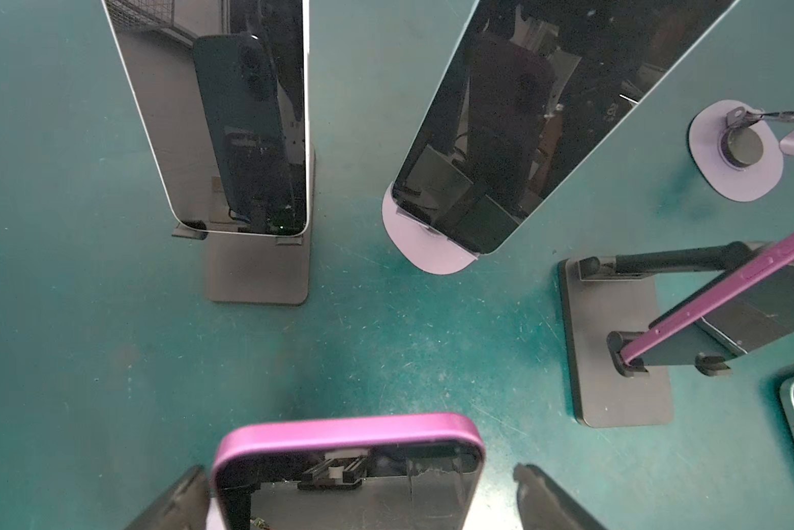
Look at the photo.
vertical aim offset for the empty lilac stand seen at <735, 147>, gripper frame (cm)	6.1 up
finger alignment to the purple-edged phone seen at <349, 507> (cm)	0.2 left, 0.5 down
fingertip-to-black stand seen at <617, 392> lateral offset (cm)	18.5 right
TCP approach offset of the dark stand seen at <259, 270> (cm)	15.8
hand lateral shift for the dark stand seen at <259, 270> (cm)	6.8 left
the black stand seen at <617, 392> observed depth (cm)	24.3
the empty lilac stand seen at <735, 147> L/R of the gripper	right
